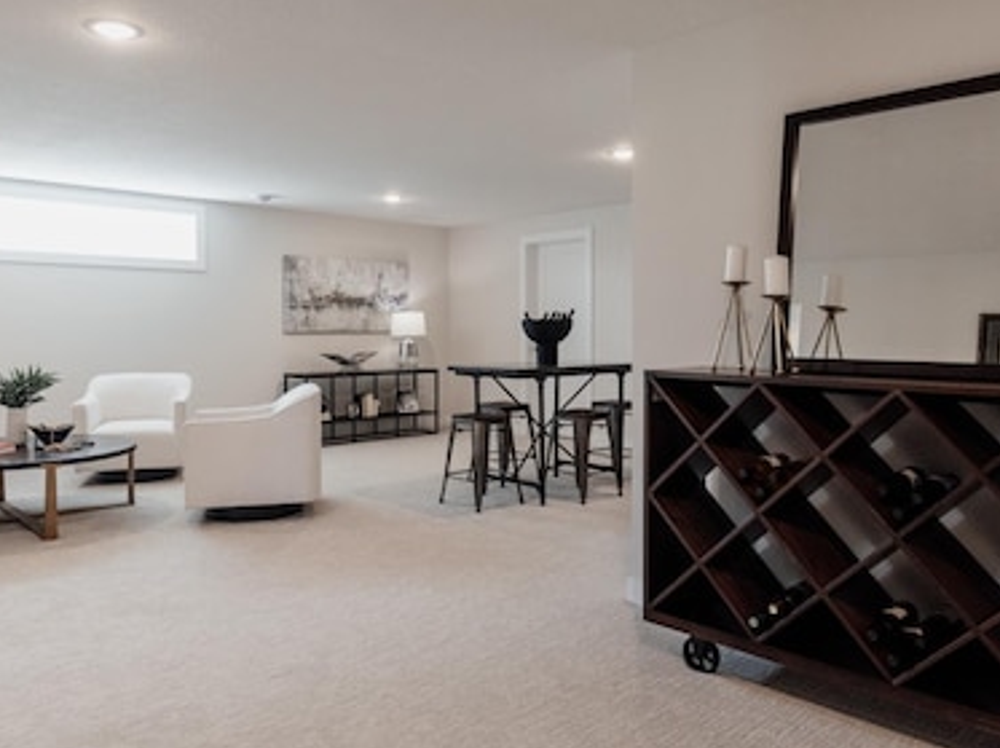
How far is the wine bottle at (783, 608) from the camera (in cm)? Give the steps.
Endpoints: (747, 628), (810, 587)
Physical size ≈ 22.8 cm
Apparent size = sqrt((810 - 747)^2 + (628 - 587)^2) = 75 px
Focal length ≈ 820 px
Distance = focal length * physical size / apparent size = 820 * 22.8 / 75 = 249.3 cm
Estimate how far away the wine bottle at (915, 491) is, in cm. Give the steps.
Endpoints: (888, 518), (958, 476)
Physical size ≈ 22.8 cm
Apparent size = sqrt((958 - 888)^2 + (518 - 476)^2) = 82 px
Distance = focal length * physical size / apparent size = 820 * 22.8 / 82 = 228.0 cm
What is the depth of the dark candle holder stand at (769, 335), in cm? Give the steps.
Endpoints: (778, 296), (770, 375)
Physical size ≈ 26.6 cm
Apparent size = sqrt((778 - 770)^2 + (375 - 296)^2) = 79 px
Distance = focal length * physical size / apparent size = 820 * 26.6 / 79 = 276.1 cm
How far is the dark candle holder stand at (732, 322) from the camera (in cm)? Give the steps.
Endpoints: (736, 283), (730, 370)
Physical size ≈ 31.6 cm
Apparent size = sqrt((736 - 730)^2 + (370 - 283)^2) = 87 px
Distance = focal length * physical size / apparent size = 820 * 31.6 / 87 = 297.8 cm
